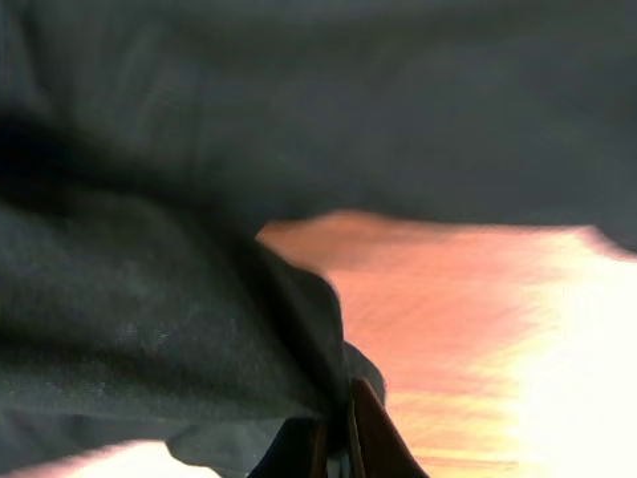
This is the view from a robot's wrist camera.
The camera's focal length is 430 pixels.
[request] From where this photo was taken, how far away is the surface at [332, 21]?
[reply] The depth is 16.8 centimeters.
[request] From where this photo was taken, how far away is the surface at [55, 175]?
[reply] The depth is 20.4 centimeters.
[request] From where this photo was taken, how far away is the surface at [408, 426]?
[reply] The depth is 21.8 centimeters.
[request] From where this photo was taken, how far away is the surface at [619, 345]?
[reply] The depth is 19.2 centimeters.
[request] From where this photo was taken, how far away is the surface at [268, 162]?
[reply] The depth is 19.2 centimeters.
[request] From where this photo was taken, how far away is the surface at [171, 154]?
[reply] The depth is 19.5 centimeters.
